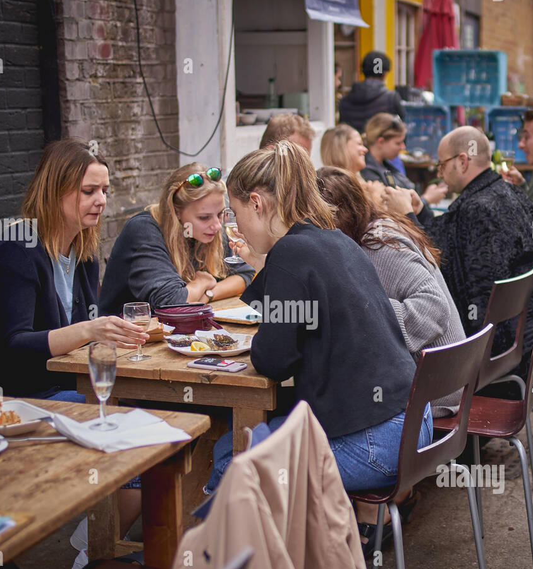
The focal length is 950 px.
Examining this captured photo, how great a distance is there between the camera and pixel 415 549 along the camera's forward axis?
3.69m

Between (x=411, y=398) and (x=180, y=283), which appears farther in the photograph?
(x=180, y=283)

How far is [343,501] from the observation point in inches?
77.2

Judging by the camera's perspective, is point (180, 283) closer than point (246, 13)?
Yes

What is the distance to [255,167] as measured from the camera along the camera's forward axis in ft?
9.75

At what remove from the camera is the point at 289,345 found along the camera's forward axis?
2.71 m

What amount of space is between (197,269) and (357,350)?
1.50m

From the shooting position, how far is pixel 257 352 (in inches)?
109

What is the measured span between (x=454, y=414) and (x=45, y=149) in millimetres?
1787

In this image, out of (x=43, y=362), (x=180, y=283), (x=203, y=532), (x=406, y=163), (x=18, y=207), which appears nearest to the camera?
(x=203, y=532)

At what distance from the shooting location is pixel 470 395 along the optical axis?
300 centimetres

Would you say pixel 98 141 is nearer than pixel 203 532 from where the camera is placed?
No

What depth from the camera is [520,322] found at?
3710mm

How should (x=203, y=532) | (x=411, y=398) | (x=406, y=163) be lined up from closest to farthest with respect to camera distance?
1. (x=203, y=532)
2. (x=411, y=398)
3. (x=406, y=163)

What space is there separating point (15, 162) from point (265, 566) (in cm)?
372

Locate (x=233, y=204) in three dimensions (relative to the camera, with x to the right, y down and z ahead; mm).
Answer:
(-105, -254, 3051)

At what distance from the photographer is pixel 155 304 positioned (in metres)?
3.63

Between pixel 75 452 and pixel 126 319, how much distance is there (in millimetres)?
830

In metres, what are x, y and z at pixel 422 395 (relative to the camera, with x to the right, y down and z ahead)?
(0.44, 0.31, 2.62)

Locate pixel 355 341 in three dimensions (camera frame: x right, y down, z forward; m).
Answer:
(0.26, 0.16, 2.73)

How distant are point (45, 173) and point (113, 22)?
97.4 inches

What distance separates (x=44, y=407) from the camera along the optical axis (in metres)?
2.49

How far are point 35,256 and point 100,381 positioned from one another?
1080 millimetres
